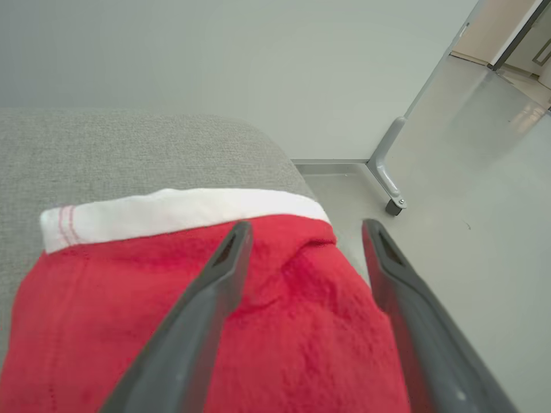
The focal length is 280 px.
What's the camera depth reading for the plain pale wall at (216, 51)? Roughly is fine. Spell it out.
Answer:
Twenty inches
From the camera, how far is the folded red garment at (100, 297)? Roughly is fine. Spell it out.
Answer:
Five inches
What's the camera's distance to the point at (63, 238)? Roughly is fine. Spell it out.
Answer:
Five inches
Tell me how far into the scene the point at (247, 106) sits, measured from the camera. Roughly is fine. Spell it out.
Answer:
Twenty-four inches
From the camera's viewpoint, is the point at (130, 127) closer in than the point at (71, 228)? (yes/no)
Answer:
No
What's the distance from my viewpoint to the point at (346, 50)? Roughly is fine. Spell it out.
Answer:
Twenty-four inches
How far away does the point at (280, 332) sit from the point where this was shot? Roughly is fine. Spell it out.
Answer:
Six inches
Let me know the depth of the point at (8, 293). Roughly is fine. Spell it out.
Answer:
Six inches
